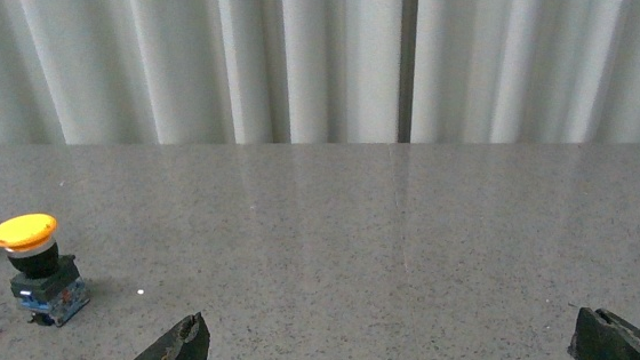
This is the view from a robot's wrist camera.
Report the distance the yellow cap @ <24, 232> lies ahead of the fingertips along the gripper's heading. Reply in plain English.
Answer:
The yellow cap @ <24, 232>: 7.2 inches.
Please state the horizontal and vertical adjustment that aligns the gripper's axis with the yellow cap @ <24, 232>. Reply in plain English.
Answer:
Move the gripper 8.7 inches to the left and 3.5 inches down.
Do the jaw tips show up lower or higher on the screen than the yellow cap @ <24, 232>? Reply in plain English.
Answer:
The jaw tips are lower in the frame.
